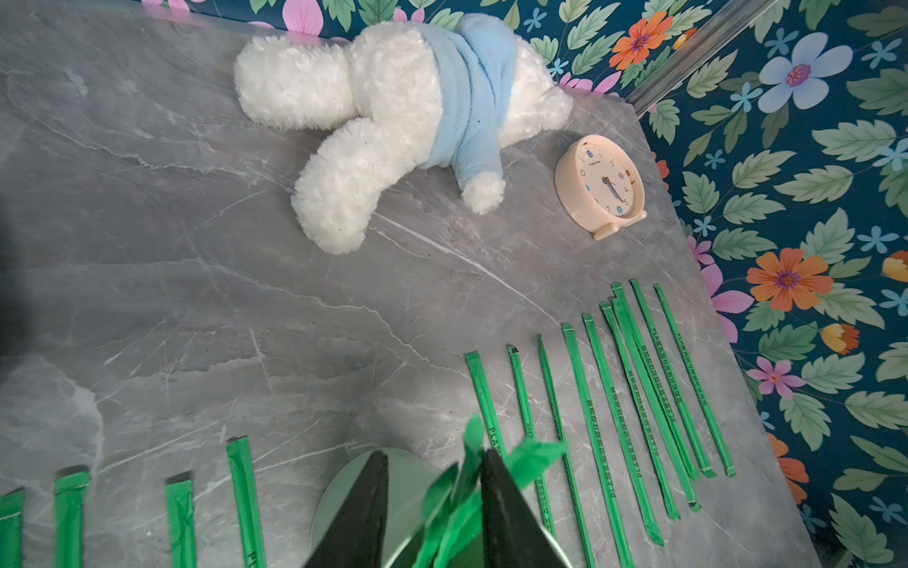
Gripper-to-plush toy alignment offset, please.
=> Left 0.4 in, up 3.9 in.
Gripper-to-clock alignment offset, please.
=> Right 8.5 in, up 0.7 in.
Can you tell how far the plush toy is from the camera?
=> Roughly 10.0 in.
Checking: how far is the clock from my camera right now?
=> Roughly 16.9 in.
